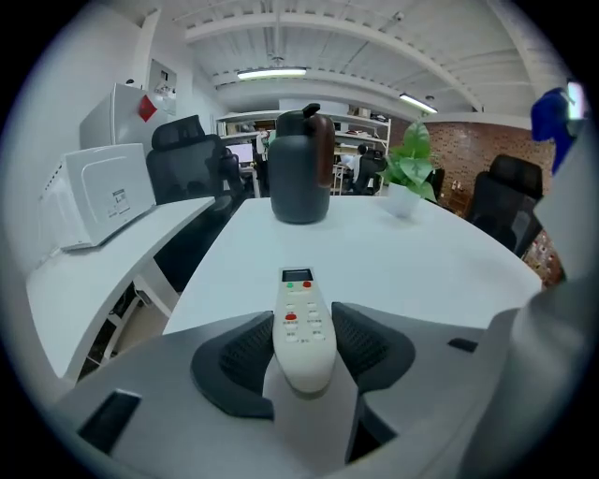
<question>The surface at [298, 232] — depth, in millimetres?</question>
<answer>263mm, roughly.</answer>
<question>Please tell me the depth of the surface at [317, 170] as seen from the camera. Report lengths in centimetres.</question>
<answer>The camera is 19.4cm from the surface at [317, 170].</answer>
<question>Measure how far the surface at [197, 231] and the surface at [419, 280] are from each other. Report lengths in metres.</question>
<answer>My estimate is 0.581m.</answer>
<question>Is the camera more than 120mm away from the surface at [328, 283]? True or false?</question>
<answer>True.</answer>
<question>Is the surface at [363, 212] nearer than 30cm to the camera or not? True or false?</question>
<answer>False.</answer>
